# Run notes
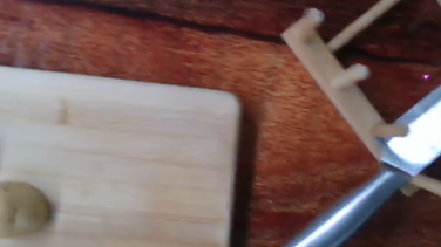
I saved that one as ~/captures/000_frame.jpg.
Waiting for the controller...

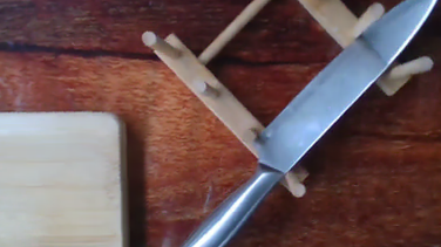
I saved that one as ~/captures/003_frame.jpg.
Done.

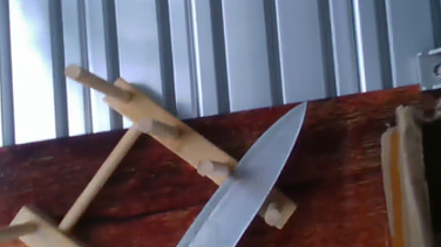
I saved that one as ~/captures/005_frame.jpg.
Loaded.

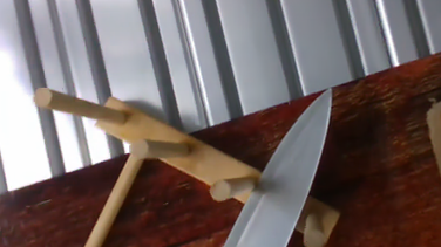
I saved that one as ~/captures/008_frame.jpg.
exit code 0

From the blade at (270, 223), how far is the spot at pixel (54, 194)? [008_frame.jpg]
Roughly 14.3 centimetres
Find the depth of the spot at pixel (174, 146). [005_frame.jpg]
Roughly 37.9 centimetres
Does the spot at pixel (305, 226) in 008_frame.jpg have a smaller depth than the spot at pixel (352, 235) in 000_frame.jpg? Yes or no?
Yes
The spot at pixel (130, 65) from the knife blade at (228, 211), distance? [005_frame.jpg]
Roughly 13.5 centimetres
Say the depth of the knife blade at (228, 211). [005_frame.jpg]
Roughly 35.4 centimetres
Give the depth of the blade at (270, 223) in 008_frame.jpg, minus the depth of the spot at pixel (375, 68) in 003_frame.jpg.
-9.8 centimetres
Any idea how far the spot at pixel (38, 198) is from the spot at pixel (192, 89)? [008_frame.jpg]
Roughly 12.2 centimetres
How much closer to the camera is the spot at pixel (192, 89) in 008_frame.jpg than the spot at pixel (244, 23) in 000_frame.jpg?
7.9 centimetres
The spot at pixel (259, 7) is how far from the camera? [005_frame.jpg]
Roughly 40.0 centimetres
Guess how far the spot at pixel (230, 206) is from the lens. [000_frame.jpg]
Roughly 40.3 centimetres
